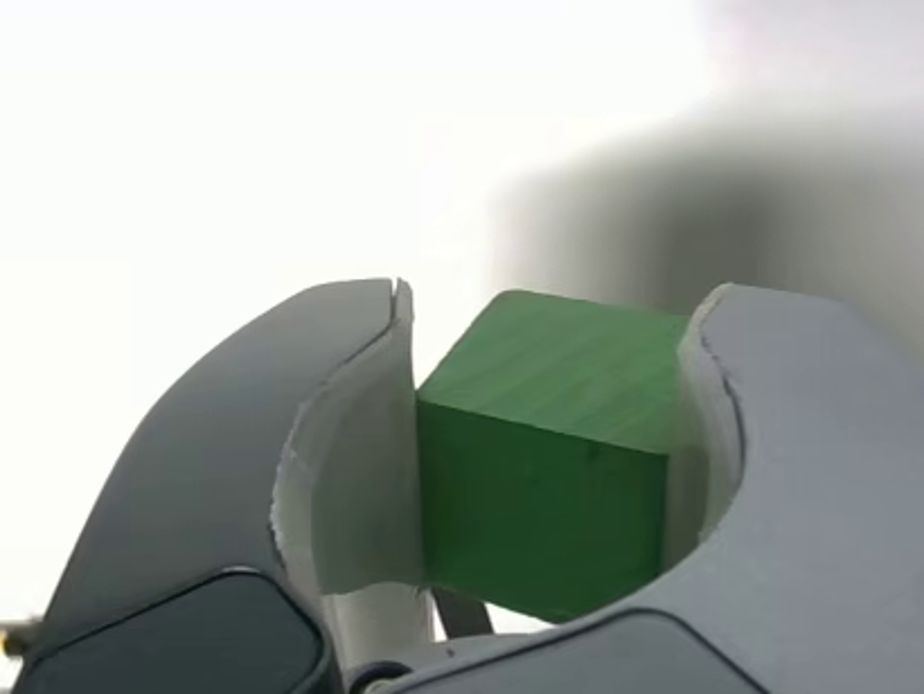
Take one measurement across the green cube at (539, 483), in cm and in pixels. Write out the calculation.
Real size ≈ 4.8 cm
Opposite edges: (519, 612), (569, 298)
Size in pixels = √((569 − 519)² + (612 − 298)²) = 318 px
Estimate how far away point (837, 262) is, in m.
0.224
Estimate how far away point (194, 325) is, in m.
0.296
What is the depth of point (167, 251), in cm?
28.4
